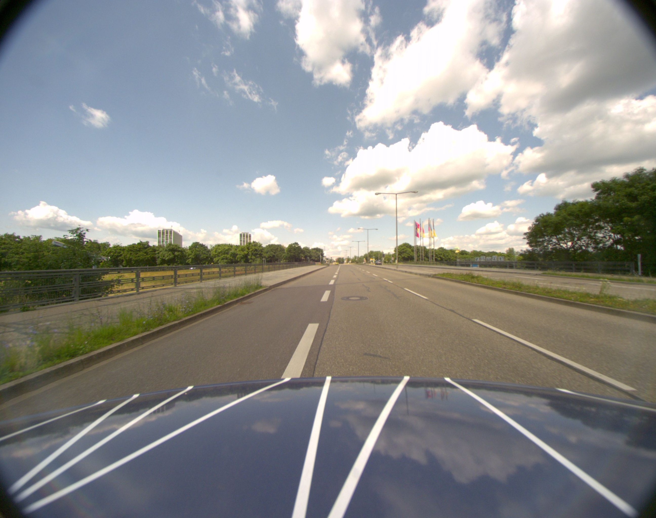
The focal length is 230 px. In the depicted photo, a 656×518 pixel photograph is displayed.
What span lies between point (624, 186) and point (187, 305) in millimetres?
30065

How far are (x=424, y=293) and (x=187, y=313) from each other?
9114 mm

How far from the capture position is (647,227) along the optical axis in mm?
16813

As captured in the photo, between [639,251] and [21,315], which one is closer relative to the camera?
[21,315]

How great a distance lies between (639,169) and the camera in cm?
1826

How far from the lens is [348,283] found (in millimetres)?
15379

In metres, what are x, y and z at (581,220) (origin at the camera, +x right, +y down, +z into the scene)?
(27.65, -4.50, 25.27)

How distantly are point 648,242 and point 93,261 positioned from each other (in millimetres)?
35675

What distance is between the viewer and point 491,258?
71.1 m

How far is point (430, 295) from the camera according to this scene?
32.1 feet

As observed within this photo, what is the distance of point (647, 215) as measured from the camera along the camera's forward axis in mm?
16278

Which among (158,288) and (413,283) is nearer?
(158,288)

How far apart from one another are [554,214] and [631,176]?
6117 mm

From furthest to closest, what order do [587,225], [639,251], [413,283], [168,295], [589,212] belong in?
[587,225] → [589,212] → [639,251] → [413,283] → [168,295]

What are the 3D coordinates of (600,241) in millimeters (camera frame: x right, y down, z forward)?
(32267, -2409, 27429)

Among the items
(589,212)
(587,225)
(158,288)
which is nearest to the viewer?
(158,288)

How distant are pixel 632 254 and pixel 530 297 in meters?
21.7

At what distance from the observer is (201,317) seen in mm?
6593

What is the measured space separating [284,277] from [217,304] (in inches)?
491

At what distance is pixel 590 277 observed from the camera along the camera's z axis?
1771 centimetres

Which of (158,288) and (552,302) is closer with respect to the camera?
(552,302)

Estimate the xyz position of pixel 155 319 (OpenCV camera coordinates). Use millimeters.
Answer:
(-4199, 1389, 5577)

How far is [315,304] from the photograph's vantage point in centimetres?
866
